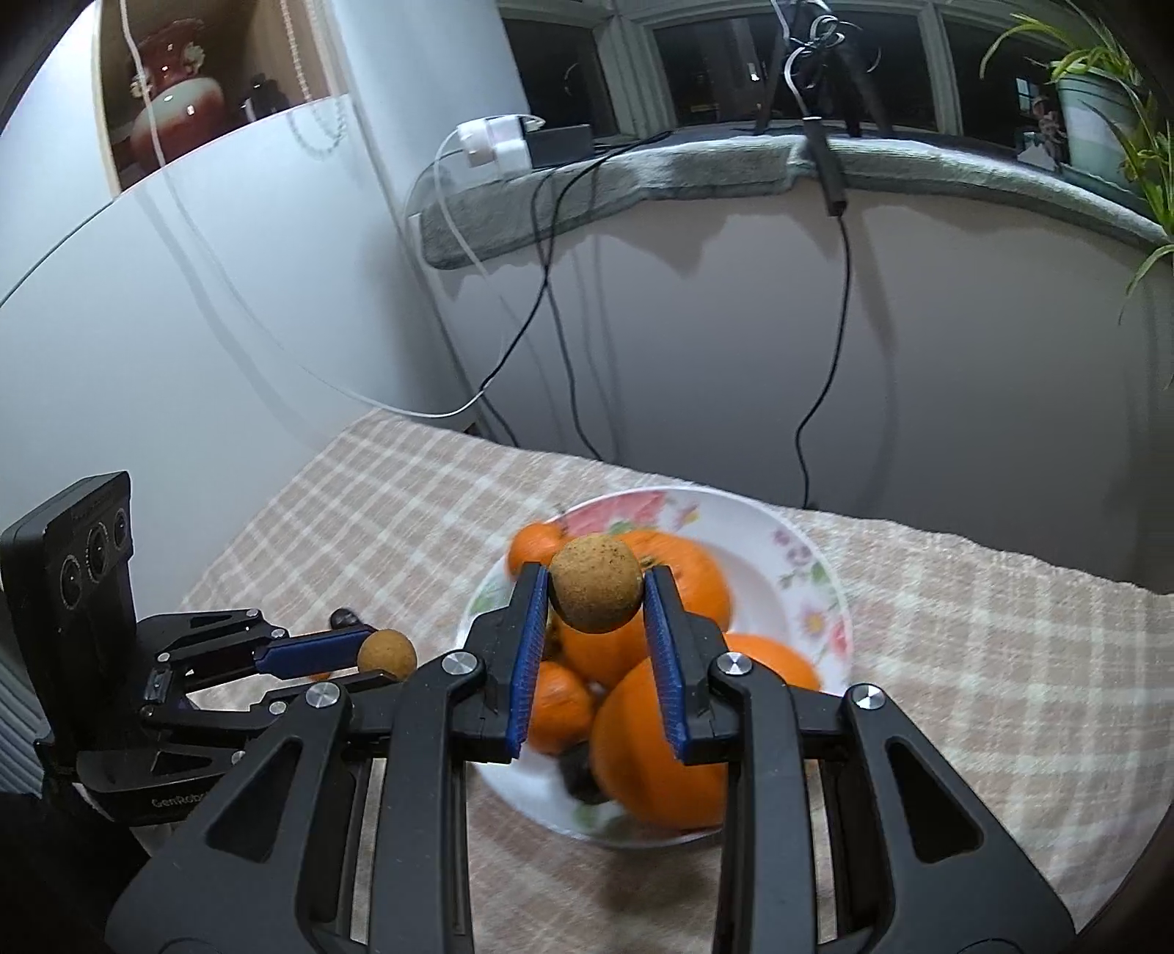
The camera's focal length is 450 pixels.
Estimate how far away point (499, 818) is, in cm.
15.6
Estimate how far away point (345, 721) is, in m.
0.060
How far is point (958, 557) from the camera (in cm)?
18.6
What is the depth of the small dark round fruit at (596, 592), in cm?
12.3
